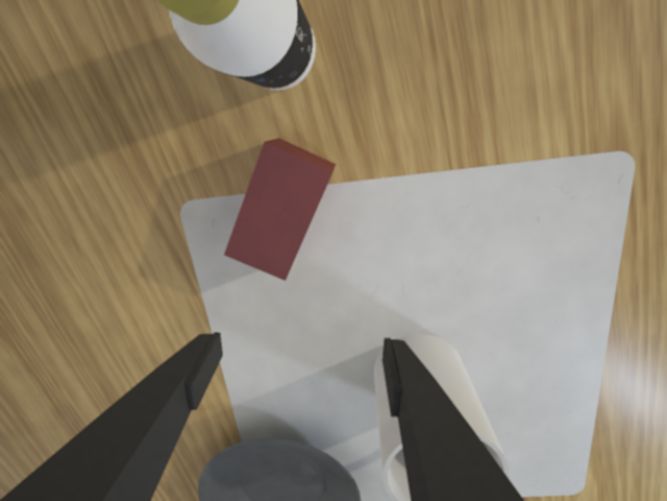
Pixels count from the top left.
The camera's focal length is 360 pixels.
the block at (x=278, y=207) z distance from camera - 235 mm.
depth at the bottle at (x=247, y=38) - 143 mm.
the plate at (x=275, y=474) camera depth - 380 mm.
